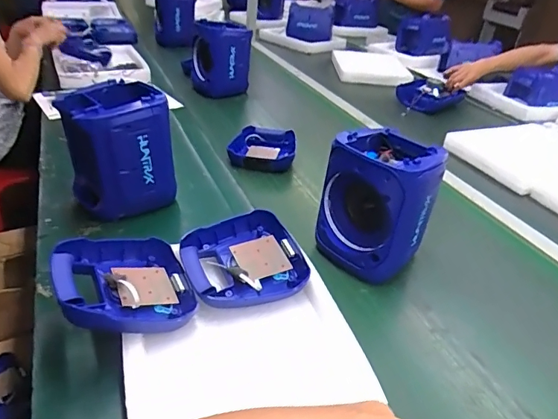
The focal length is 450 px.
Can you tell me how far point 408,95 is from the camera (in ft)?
5.783

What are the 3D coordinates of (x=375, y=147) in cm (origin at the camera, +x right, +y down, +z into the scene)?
(16.9, -10.8, 77.8)

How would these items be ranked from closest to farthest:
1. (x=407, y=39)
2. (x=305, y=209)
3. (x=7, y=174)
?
1. (x=305, y=209)
2. (x=7, y=174)
3. (x=407, y=39)

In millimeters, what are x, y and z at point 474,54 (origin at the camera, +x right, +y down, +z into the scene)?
(792, -625, 1803)

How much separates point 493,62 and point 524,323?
1258 millimetres

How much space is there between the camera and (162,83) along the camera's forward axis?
1.557 meters

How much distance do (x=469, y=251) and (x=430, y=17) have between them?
1890 mm

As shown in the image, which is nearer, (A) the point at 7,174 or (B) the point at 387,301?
(B) the point at 387,301

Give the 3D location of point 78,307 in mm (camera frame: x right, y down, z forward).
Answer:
(-237, 116, 528)

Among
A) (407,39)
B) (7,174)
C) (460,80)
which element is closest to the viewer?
(7,174)

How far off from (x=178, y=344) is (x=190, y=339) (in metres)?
0.017

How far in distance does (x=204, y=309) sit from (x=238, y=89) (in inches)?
42.51

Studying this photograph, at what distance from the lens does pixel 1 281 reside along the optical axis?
139.4 centimetres

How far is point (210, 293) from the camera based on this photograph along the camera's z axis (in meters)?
0.629

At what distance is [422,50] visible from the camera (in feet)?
7.810

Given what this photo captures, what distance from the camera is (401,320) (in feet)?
2.362

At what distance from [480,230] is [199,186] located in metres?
0.606

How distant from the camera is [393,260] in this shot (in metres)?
0.757

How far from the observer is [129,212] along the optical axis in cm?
91.0

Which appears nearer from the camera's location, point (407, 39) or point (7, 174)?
point (7, 174)

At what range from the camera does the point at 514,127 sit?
137.6 centimetres

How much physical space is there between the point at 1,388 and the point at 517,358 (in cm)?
125.8

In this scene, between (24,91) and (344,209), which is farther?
(24,91)
